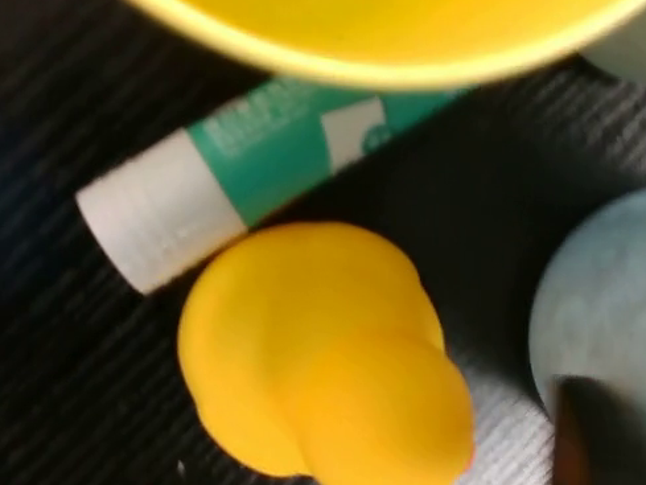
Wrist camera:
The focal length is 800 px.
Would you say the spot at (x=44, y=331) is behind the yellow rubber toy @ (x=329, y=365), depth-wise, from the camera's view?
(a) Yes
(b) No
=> a
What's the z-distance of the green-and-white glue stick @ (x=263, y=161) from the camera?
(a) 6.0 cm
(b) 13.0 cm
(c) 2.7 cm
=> b
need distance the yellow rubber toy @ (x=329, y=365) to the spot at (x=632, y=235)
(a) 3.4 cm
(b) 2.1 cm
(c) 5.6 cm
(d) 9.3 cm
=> c
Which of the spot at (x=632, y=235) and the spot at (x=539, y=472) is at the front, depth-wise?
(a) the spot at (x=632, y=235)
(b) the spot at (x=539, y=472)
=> a
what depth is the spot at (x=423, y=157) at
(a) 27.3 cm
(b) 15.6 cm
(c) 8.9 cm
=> b
